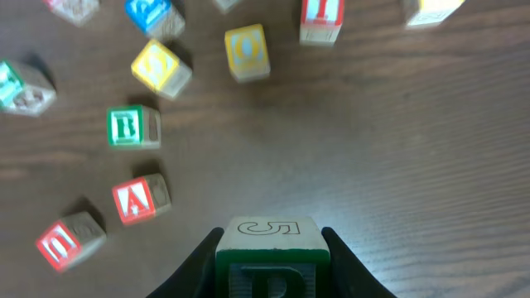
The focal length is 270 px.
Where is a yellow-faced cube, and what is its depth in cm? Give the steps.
Position in the image: (249, 65)
Edge pixels: (242, 28), (252, 80)
Size in the image = sqrt((252 - 242)**2 + (80 - 28)**2) = 53 px
Physical size ~ 4.2 cm
Depth = focal length * physical size / size in the image = 270 * 4.2 / 53 = 21.4 cm
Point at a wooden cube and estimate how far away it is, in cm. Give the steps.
Position in the image: (273, 259)
Edge pixels: (215, 257), (330, 257)
Size in the image = 330 - 215 = 115 px
Physical size ~ 2.9 cm
Depth = focal length * physical size / size in the image = 270 * 2.9 / 115 = 6.8 cm
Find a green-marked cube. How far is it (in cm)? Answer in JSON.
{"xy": [133, 121], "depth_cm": 21.2}
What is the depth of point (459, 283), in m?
0.22
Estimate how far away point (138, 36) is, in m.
0.24
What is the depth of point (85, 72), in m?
0.25
